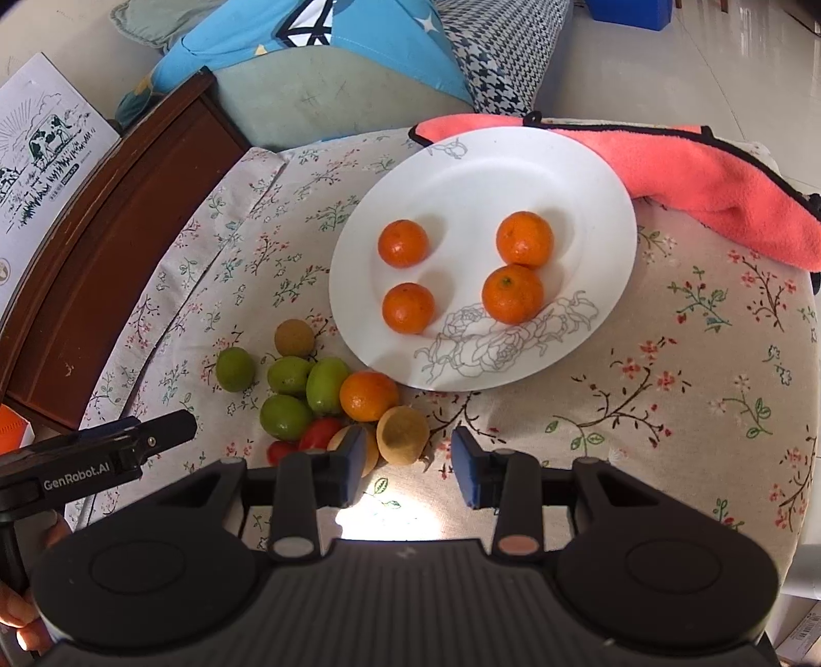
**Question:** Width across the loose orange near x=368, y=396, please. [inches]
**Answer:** About 1.3 inches

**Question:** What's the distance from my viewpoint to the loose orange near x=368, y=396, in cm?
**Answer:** About 19.5 centimetres

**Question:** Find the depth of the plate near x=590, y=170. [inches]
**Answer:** About 8.1 inches

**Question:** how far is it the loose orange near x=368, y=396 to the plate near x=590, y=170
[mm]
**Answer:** About 195 millimetres

